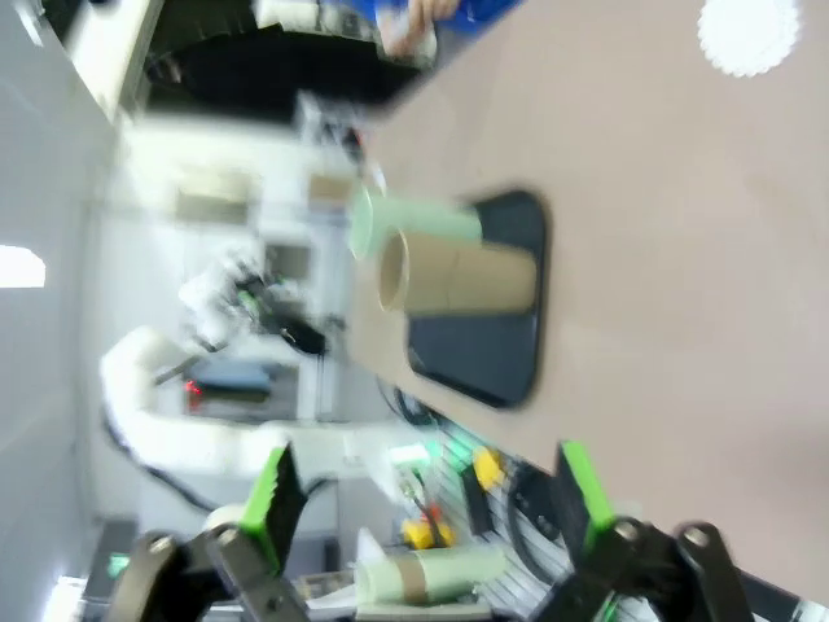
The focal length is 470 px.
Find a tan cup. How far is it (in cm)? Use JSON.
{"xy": [433, 275], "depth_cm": 42.9}
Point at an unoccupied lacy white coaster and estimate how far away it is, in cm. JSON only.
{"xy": [746, 35], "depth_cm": 24.6}
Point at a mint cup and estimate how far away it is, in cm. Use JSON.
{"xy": [378, 217], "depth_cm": 53.4}
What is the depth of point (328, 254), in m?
4.297
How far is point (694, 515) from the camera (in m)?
0.297
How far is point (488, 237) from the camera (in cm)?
58.9
